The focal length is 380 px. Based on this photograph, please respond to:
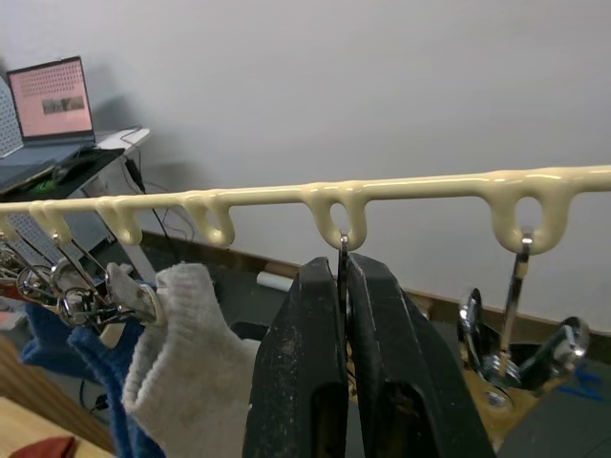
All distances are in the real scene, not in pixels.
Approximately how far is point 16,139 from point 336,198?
144.8cm

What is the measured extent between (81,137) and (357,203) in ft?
3.77

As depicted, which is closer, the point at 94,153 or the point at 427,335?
the point at 427,335

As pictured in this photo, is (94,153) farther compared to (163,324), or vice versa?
(94,153)

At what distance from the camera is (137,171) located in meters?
0.95

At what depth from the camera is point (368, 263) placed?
0.09 metres

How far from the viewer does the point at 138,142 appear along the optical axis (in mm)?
972

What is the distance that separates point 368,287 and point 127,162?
3.258 feet

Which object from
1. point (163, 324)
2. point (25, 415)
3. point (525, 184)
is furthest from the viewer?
point (25, 415)

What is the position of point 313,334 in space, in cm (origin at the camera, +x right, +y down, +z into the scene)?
(0.1, 2.0, 6.7)

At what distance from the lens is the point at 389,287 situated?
0.08m

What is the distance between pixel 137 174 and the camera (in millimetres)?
954

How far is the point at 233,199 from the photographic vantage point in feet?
0.37

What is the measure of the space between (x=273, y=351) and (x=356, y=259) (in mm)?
35

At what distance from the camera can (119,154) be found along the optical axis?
36.80 inches

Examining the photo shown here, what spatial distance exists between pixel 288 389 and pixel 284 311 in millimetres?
19

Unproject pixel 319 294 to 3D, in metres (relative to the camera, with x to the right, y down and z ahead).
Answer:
(0.003, 0.014, 0.077)

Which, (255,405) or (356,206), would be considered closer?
(255,405)

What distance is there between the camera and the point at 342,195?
10.3 cm

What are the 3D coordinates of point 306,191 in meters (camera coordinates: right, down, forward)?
(0.000, -0.010, 0.106)

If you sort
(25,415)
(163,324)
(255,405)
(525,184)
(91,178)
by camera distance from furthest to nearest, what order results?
(91,178) > (25,415) > (163,324) > (525,184) > (255,405)

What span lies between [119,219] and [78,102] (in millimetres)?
1089

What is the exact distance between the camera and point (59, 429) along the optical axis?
34.3 centimetres
